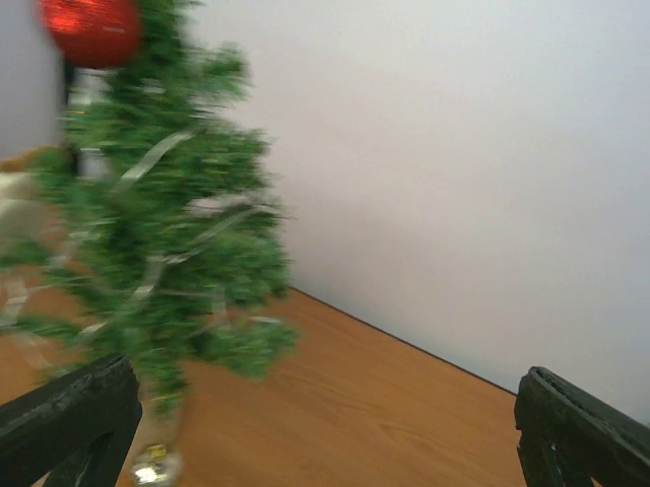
> How far from the camera would you say the spot at 347,196 is?
a) 67.1 centimeters
b) 8.5 centimeters
c) 33.7 centimeters
d) 16.9 centimeters
a) 67.1 centimeters
> Find the depth of the spot at 624,464.
a) 1.9 centimeters
b) 6.2 centimeters
c) 1.1 centimeters
d) 3.5 centimeters
b) 6.2 centimeters
> the spot at 208,132 further from lens than the spot at 281,149
a) Yes
b) No
b) No
